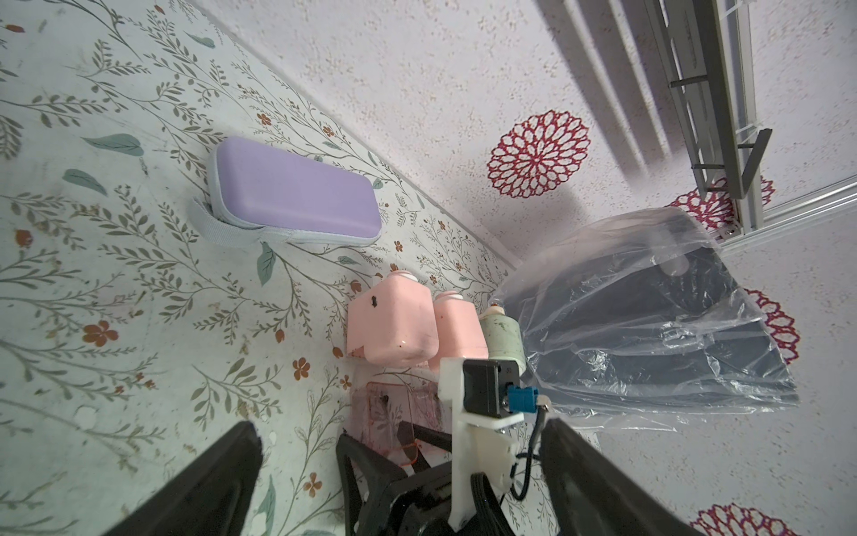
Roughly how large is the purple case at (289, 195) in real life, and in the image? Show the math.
True size ≈ 15.9 cm
Opposite edges: (208, 173), (381, 221)
Size in pixels = √((381 - 208)² + (221 - 173)²) = 180 px
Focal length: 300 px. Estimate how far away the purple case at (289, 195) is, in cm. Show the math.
Depth = focal length × true size / size in pixels = 300 × 15.9 / 180 = 26.5 cm
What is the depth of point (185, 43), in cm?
29.4
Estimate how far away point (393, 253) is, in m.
0.389
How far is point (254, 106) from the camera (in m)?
0.324
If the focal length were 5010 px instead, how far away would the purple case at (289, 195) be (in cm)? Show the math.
Depth = focal length × true size / size in pixels = 5010 × 15.9 / 180 = 442.6 cm
